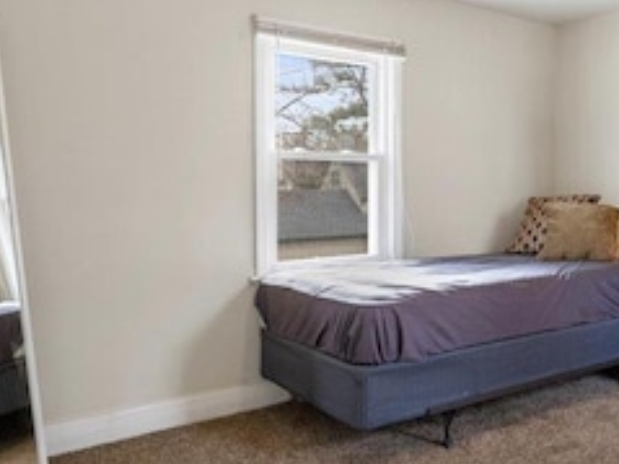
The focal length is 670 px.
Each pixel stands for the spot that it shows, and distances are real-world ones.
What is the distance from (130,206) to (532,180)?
2554 mm

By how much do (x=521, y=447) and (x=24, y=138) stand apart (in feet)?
7.86

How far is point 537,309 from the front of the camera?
2.99 meters

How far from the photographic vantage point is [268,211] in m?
3.58

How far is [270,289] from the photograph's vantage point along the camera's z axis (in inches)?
134

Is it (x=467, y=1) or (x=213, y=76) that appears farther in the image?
(x=467, y=1)

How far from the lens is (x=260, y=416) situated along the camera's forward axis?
347 cm

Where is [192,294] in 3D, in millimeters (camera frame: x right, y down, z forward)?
(-481, 274, 3454)

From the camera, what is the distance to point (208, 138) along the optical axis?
3443mm

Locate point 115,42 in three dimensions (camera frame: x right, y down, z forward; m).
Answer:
(-0.79, -0.84, 3.23)

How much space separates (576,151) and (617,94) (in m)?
0.51

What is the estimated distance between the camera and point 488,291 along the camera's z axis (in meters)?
2.88

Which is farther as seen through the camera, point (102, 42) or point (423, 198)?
point (423, 198)

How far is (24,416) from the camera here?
297cm

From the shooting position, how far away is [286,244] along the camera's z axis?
3766mm

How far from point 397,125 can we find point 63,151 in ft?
5.47

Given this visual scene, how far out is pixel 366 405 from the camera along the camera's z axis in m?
2.67

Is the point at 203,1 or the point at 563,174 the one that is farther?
the point at 563,174

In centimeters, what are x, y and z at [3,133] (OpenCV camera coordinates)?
(-108, -39, 294)

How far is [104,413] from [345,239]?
4.64 feet

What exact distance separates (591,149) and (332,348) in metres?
2.46
